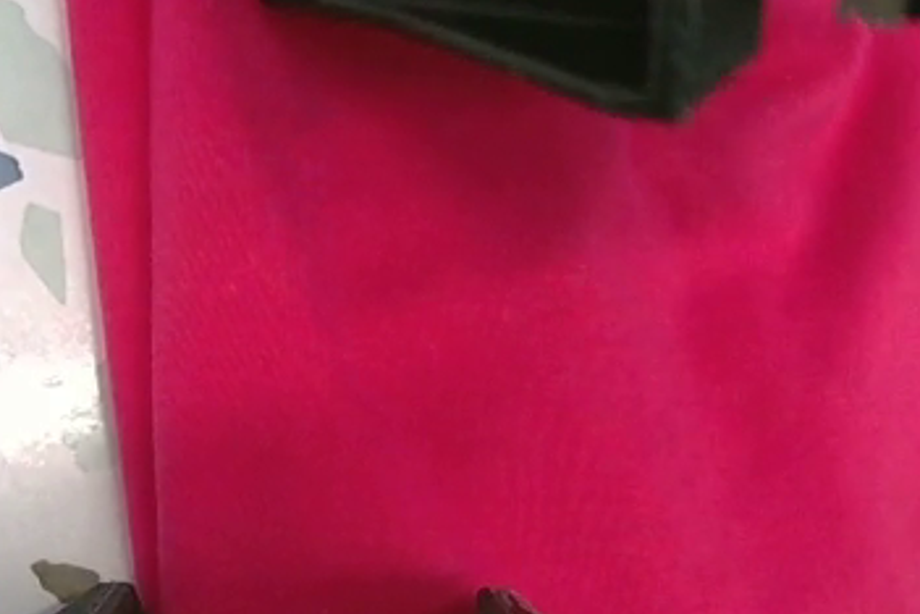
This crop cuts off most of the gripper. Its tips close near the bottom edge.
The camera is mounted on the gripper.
Question: What's the distance between the gripper's fingertips and the red fabric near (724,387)? (in m)
Answer: Roughly 0.093 meters

